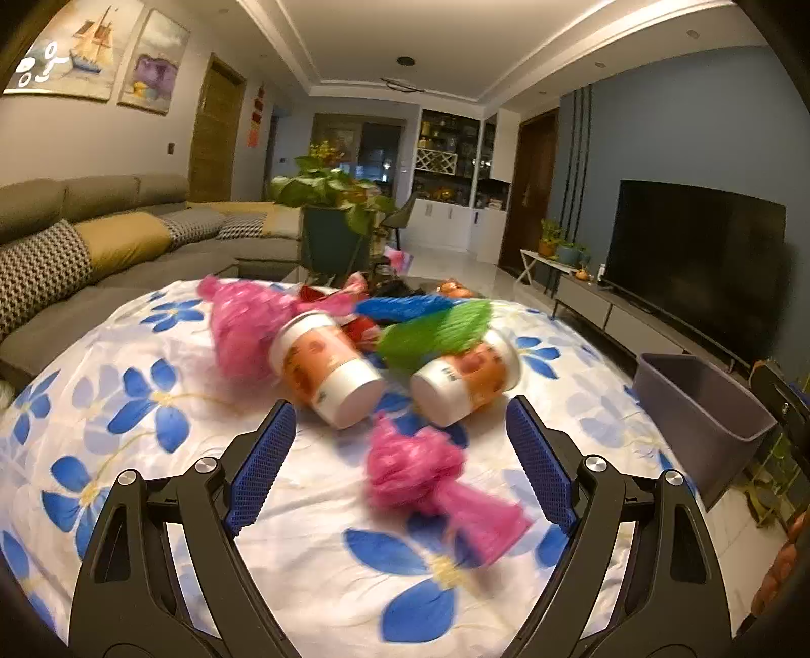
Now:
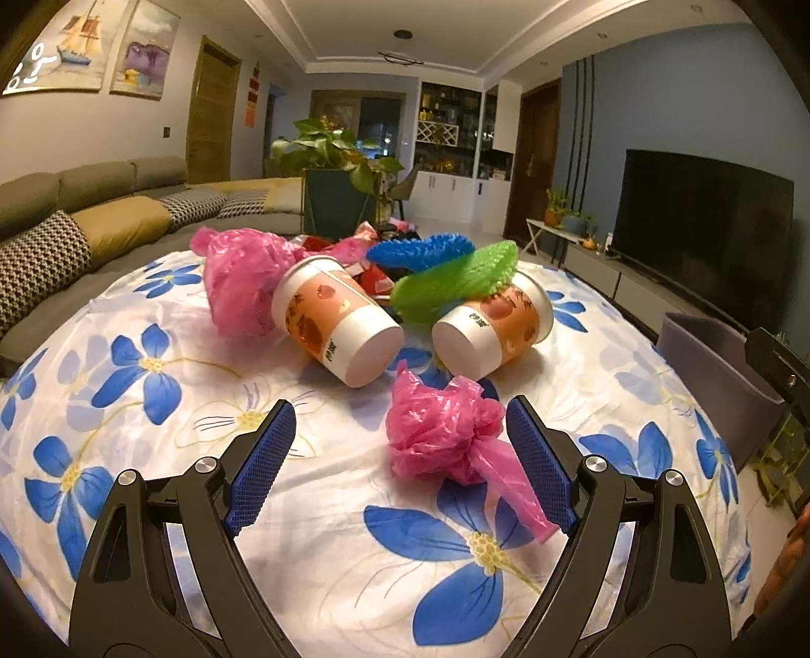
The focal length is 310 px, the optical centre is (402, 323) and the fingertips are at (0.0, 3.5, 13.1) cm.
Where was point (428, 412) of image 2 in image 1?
[400, 456]
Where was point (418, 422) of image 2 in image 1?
[391, 463]
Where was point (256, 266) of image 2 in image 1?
[257, 321]
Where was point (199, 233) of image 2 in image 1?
[205, 279]
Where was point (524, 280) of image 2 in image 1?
[495, 336]
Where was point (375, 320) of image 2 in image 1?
[360, 373]
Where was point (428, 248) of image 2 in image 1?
[409, 307]
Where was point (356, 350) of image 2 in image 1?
[342, 400]
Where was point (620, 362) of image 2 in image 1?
[586, 408]
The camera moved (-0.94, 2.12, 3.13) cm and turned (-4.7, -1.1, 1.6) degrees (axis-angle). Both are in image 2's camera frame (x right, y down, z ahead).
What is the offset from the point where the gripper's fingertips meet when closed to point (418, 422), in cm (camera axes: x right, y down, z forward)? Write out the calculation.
In image 1: (391, 463)
Lens distortion: too large to triangulate
Depth by eye: about 14.2 cm
Right of the camera: about 0.8 cm
Down from the camera: about 4.7 cm
Offset = (right, down, depth) - fingertips = (0.8, 4.7, 14.2) - (0.0, 3.5, 13.1) = (0.8, 1.2, 1.1) cm
Between the fingers? maybe
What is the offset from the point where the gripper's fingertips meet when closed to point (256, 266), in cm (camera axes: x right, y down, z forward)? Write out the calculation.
In image 1: (257, 321)
Lens distortion: too large to triangulate
Depth by eye: about 19.1 cm
Right of the camera: about -9.9 cm
Down from the camera: about -3.8 cm
Offset = (right, down, depth) - fingertips = (-9.9, -3.8, 19.1) - (0.0, 3.5, 13.1) = (-9.9, -7.3, 6.0) cm
Between the fingers? no
